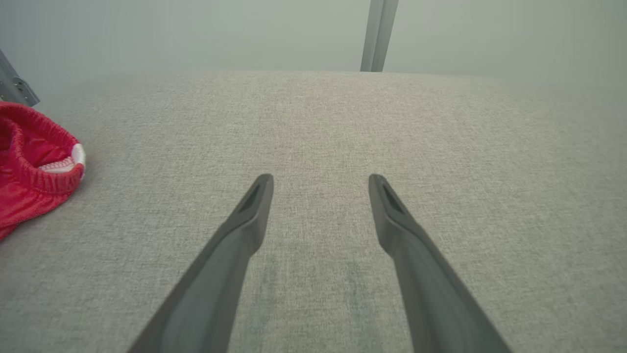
Please compare the point at x=152, y=289 and the point at x=337, y=194 and say which is nearer to the camera.
(A) the point at x=337, y=194
(B) the point at x=152, y=289
Answer: (B)
If you measured from the camera, would the point at x=223, y=104 or the point at x=250, y=204 be closer?
(A) the point at x=223, y=104
(B) the point at x=250, y=204
Answer: (B)
What's the range from the camera to the point at x=339, y=219?
(A) 9.8 cm
(B) 16.2 cm
Answer: (B)
What distance is there between the point at x=98, y=328 and the point at x=152, y=289?
(A) 26.1 cm
(B) 12.6 cm
(C) 2.9 cm
(D) 6.1 cm
Answer: (C)
distance from camera to the point at x=98, y=328?
(A) 11.5 cm
(B) 24.1 cm
(C) 16.7 cm
Answer: (A)
What distance is the point at x=81, y=141 from the camera at?
(A) 21.6 cm
(B) 37.1 cm
Answer: (A)
Measure the straight-line distance from the point at x=250, y=204 to the point at x=81, y=141.
(A) 2.7 cm
(B) 11.4 cm
(C) 5.5 cm
(D) 23.6 cm
Answer: (D)
